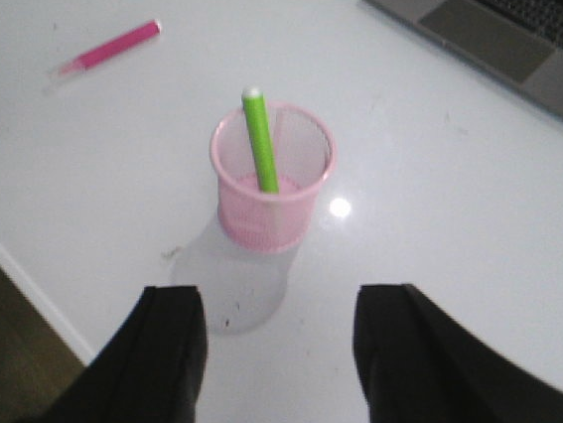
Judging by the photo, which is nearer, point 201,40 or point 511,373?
point 511,373

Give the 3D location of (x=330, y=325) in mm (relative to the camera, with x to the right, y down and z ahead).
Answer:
(38, 88, 388)

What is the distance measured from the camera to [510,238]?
442 millimetres

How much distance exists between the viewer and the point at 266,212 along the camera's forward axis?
0.349m

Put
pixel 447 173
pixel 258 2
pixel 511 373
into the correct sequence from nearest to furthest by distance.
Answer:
pixel 511 373 → pixel 447 173 → pixel 258 2

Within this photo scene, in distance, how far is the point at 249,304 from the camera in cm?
38.9

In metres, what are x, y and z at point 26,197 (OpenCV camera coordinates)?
(-0.219, -0.012, 0.417)

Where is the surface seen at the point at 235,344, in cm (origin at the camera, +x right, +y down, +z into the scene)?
(-3.5, 10.0, 37.3)

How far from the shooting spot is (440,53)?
55.5cm

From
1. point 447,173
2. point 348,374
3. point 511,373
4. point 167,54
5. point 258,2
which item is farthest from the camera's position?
point 258,2

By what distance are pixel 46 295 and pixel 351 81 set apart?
0.356m

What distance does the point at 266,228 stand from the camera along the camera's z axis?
37.4 cm

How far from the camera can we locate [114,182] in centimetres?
43.2

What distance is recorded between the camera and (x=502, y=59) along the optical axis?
0.546 m

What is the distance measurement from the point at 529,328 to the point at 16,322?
1111mm

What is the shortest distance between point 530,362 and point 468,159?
19.1 centimetres

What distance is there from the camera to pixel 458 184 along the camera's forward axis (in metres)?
0.467

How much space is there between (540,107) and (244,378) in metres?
0.412

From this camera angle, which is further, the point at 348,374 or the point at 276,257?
the point at 276,257

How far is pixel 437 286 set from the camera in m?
0.413

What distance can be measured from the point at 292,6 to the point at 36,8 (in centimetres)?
28.9

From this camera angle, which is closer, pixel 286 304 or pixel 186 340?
pixel 186 340

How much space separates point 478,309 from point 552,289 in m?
0.071
